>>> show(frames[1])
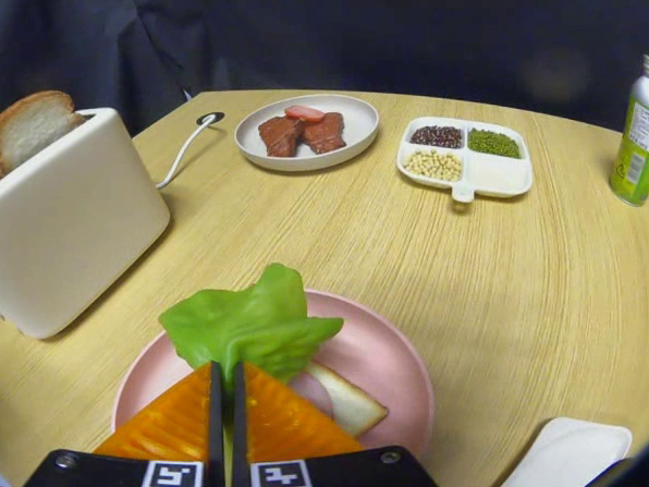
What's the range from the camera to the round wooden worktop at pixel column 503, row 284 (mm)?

~270 mm

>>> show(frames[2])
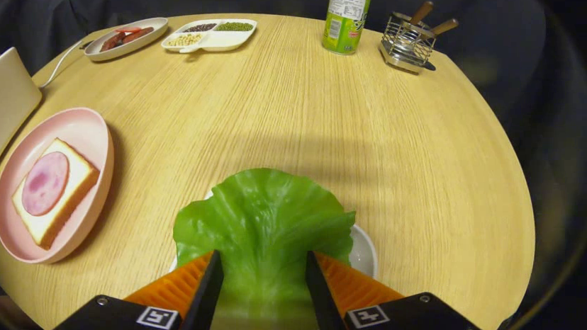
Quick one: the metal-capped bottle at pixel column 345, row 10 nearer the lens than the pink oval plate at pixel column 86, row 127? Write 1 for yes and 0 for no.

0

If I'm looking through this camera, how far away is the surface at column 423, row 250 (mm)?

~176 mm

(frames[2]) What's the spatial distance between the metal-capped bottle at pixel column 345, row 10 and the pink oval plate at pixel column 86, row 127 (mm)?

~396 mm

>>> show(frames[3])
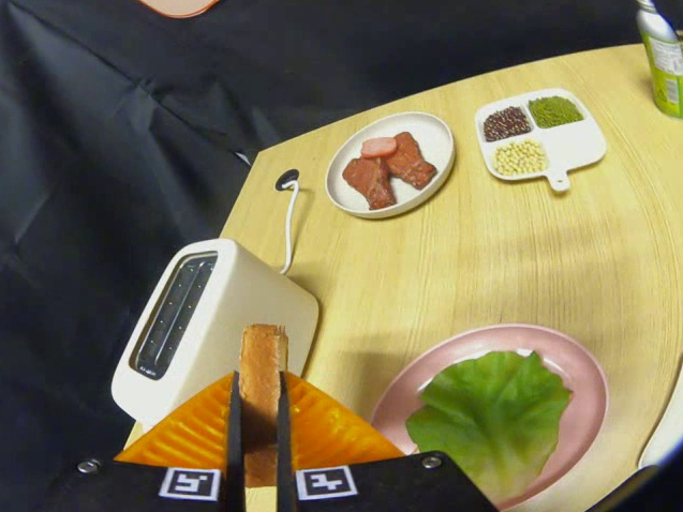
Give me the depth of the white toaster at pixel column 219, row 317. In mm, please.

~282 mm

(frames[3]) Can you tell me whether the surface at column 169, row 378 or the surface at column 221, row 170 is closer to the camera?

the surface at column 169, row 378

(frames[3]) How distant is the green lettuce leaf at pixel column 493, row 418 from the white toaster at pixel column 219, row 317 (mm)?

~248 mm

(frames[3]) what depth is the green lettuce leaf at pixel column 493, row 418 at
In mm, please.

~228 mm

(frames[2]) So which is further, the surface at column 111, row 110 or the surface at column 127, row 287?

the surface at column 111, row 110

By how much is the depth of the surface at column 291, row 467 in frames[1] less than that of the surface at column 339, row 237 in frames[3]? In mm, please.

426 mm

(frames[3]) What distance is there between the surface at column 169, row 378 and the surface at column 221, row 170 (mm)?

~922 mm

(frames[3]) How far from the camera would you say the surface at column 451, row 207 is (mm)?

~411 mm

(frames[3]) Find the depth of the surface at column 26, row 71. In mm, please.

~561 mm

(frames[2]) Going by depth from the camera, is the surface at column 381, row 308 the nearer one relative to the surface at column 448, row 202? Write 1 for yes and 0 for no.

1

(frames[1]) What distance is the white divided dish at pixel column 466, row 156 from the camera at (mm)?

~381 mm

